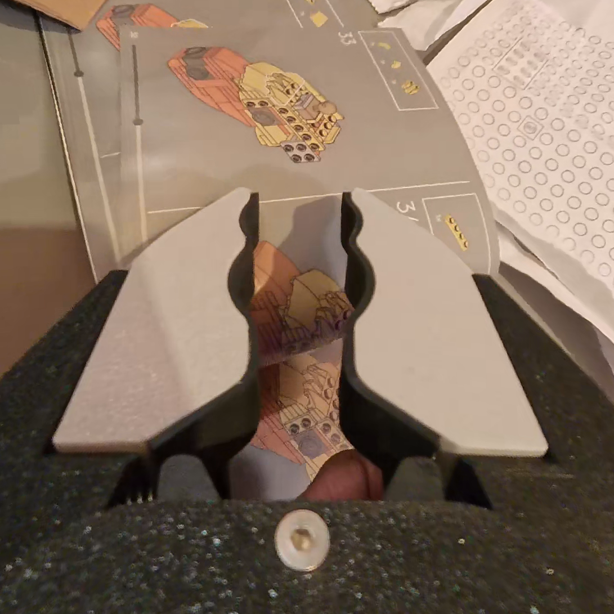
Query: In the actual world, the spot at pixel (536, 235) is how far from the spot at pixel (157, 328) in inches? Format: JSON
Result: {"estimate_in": 7.1}
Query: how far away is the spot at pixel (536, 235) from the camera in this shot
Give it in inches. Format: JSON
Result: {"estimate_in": 8.0}
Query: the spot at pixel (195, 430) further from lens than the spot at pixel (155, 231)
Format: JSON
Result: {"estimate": false}
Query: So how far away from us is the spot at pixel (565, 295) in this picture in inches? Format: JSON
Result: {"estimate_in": 8.2}
